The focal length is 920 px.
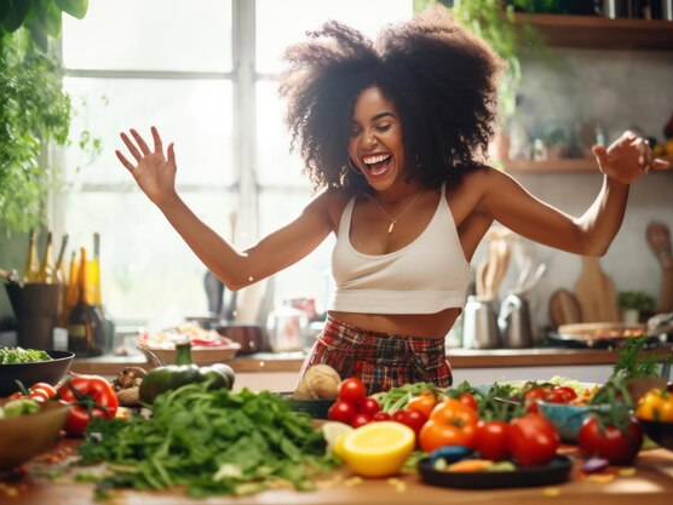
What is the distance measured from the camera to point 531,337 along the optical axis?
13.1 ft

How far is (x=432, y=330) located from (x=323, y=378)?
0.63m

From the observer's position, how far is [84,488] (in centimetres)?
128

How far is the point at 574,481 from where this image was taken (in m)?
1.27

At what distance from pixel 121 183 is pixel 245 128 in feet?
2.07

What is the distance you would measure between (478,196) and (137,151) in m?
0.88

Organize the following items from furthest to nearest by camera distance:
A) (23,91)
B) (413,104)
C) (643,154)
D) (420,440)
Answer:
(23,91) → (413,104) → (643,154) → (420,440)

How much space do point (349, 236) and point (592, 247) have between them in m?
0.64

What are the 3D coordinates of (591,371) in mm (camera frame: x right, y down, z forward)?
(1027, 478, 3700)

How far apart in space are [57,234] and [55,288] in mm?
670

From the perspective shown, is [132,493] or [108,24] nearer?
[132,493]

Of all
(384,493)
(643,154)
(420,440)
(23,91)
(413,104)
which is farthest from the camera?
(23,91)

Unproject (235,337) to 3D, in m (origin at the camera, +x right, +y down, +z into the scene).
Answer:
(-0.41, 0.35, 3.77)

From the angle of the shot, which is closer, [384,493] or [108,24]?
[384,493]

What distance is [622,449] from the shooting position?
1.34 m

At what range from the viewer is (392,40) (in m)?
2.46

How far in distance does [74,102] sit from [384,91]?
229cm

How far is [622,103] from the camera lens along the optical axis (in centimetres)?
447

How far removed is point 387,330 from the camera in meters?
2.34

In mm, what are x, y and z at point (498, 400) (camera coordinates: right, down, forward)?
(290, 265, 1651)

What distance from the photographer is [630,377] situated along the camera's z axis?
1.56 metres

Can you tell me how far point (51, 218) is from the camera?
4279 millimetres
